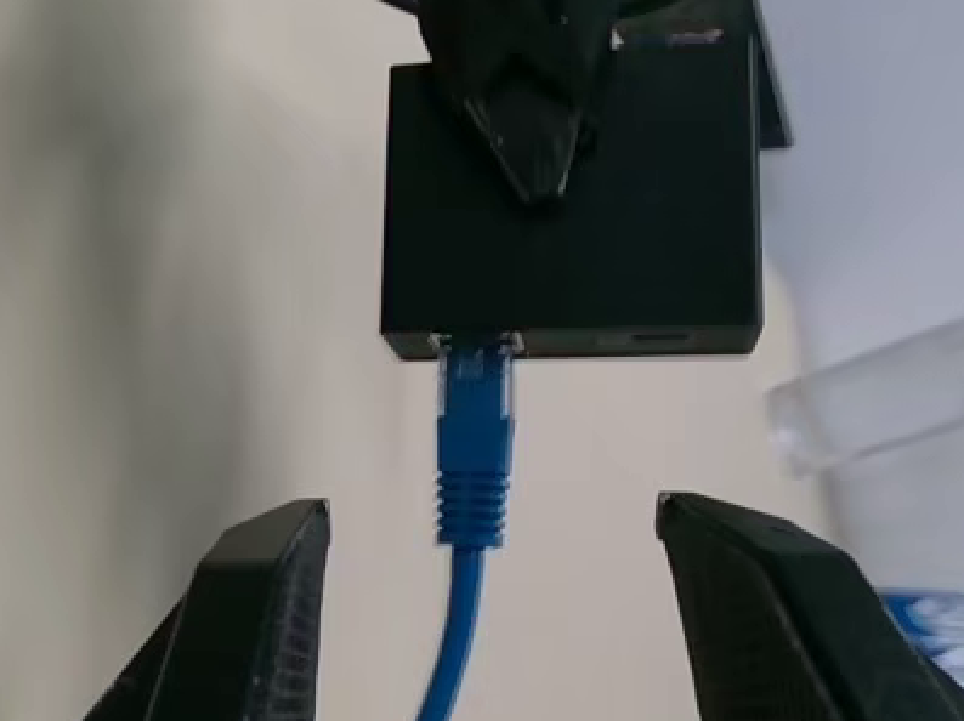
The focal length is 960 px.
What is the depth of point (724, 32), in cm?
15.8
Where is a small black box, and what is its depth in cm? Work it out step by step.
Position in the image: (642, 265)
Edge pixels: (386, 205), (755, 196)
Span in the image = sqrt((755 - 386)**2 + (205 - 196)**2) = 369 px
True span ~ 6.0 cm
Depth = focal length * true span / span in the image = 960 * 6.0 / 369 = 15.6 cm
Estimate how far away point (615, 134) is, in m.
0.16
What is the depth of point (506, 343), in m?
0.16
